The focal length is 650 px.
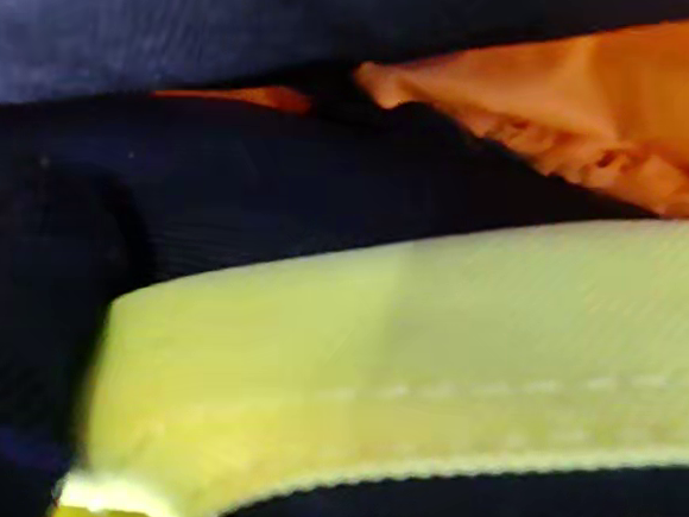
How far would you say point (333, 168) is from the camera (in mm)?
93

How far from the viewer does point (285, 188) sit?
9.2 centimetres

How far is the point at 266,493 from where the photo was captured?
0.06 meters

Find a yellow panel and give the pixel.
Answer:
[507, 347]

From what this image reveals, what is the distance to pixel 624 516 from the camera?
6.0cm
